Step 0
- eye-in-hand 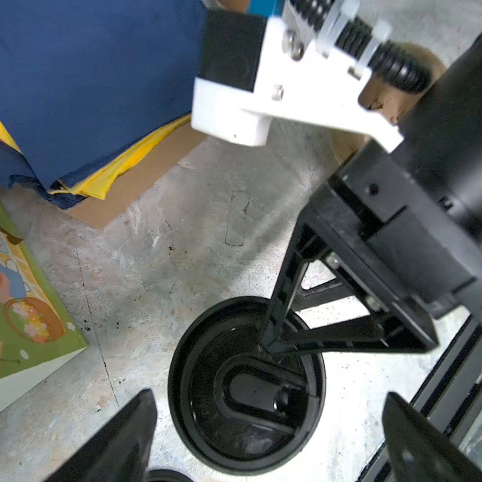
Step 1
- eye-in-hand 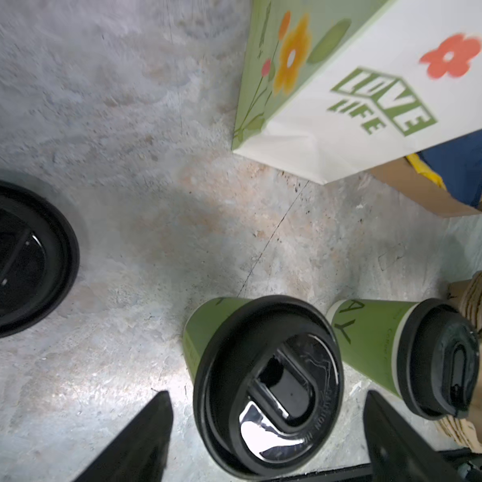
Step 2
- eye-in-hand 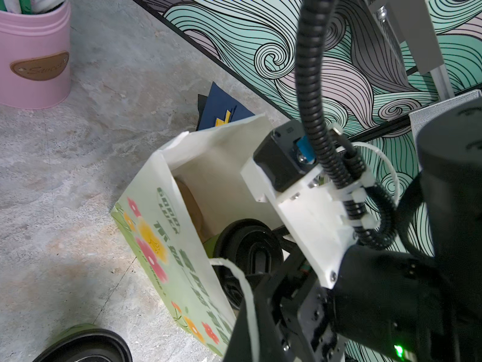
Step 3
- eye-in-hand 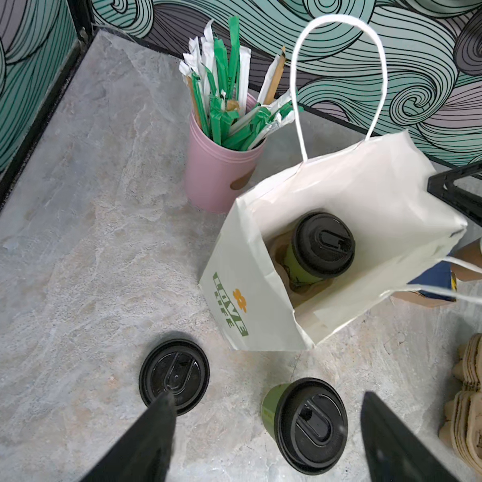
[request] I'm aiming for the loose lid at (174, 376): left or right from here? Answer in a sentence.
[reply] Relative to the gripper, the loose lid at (174, 376) is on the left.
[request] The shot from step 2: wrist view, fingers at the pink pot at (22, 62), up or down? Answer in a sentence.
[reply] Judging by the wrist camera, the tool tip reaches alignment with the pink pot at (22, 62) by moving up.
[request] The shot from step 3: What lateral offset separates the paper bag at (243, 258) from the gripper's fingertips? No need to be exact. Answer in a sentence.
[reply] Seen from the wrist camera, the paper bag at (243, 258) is offset from the fingertips by 2 centimetres to the left.
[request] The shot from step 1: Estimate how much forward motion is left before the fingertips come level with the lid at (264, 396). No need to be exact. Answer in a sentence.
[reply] The forward offset of the lid at (264, 396) from the gripper's fingertips along the gripper's axis is 2 centimetres.
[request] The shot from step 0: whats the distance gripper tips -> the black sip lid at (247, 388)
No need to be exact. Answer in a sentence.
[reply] The gap from the gripper tips to the black sip lid at (247, 388) is around 5 centimetres.
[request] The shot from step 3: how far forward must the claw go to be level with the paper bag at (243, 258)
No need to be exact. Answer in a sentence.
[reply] Measured along the approach axis, the fingertips are short of the paper bag at (243, 258) by 13 centimetres.
